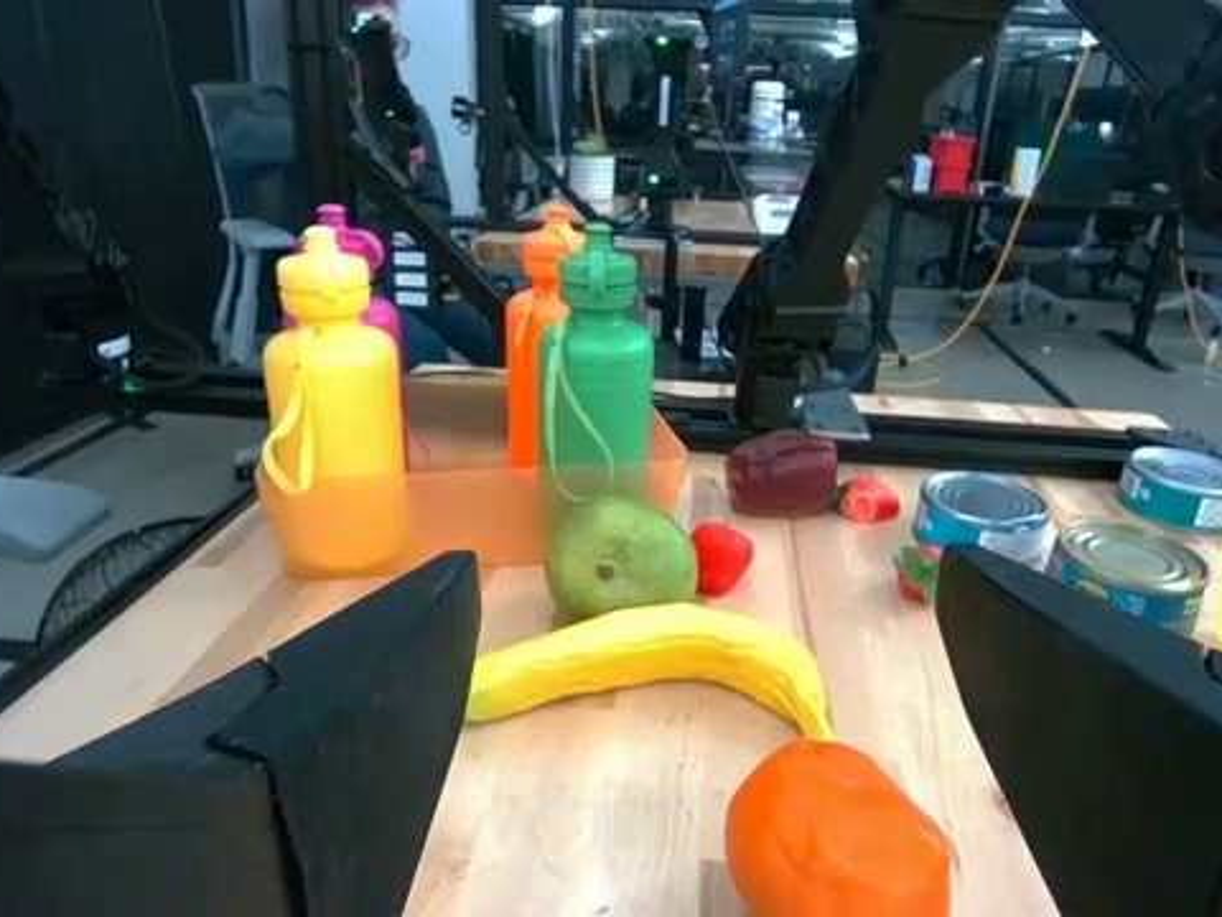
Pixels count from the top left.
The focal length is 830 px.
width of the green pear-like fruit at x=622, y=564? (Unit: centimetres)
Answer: 7.6 cm
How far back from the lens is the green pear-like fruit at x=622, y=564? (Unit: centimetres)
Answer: 42.0 cm
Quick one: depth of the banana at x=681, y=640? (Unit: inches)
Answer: 15.7 in
